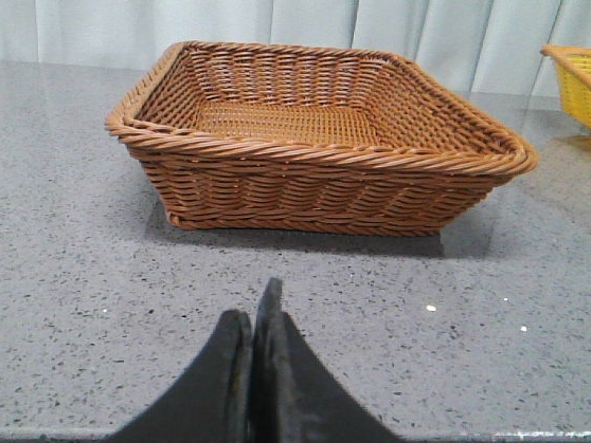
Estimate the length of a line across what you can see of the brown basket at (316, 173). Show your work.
Actual span: about 23.4 cm
Edge pixels: (109, 132), (531, 146)
Apparent span = sqrt((531 - 109)^2 + (146 - 132)^2) = 422 px
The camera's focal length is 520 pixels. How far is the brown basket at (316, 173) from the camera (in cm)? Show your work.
Depth = focal length * actual span / apparent span = 520 * 23.4 / 422 = 28.8 cm
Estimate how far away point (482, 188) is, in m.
0.28
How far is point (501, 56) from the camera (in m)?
0.75
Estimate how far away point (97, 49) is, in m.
0.71
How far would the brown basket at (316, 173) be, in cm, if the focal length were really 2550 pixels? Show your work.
Depth = focal length * actual span / apparent span = 2550 * 23.4 / 422 = 141.4 cm
